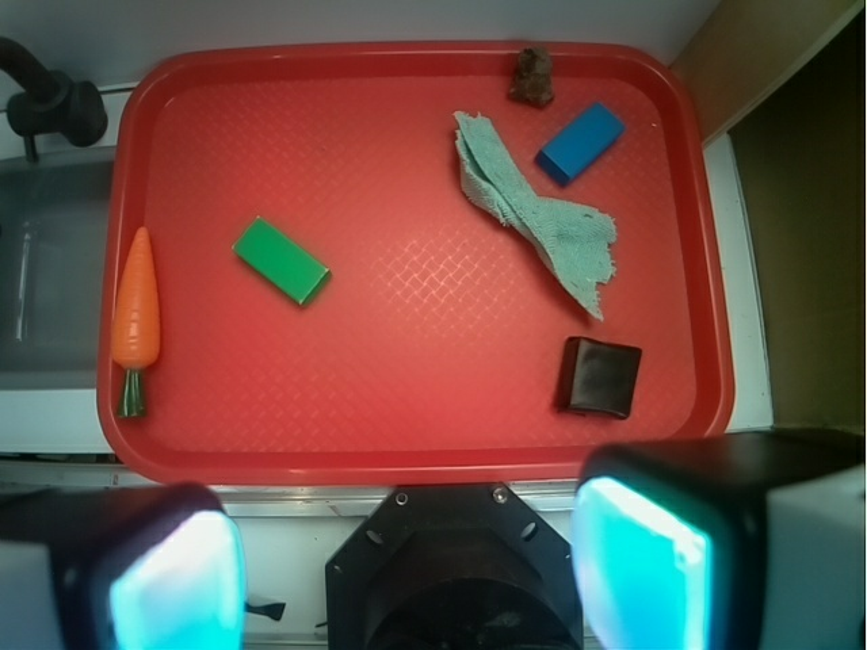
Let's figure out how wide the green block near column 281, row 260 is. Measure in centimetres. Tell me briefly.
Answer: 3.0 cm, roughly.
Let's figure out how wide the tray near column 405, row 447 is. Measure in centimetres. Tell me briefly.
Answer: 40.8 cm, roughly.
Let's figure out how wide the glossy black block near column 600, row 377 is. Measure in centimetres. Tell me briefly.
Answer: 4.6 cm, roughly.
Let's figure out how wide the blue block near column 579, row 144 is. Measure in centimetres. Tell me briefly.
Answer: 3.0 cm, roughly.
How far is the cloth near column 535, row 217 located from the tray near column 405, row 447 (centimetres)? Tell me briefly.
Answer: Straight line: 17.4 cm.
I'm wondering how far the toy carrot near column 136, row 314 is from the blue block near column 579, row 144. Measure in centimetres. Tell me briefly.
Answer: Just about 31.8 cm.
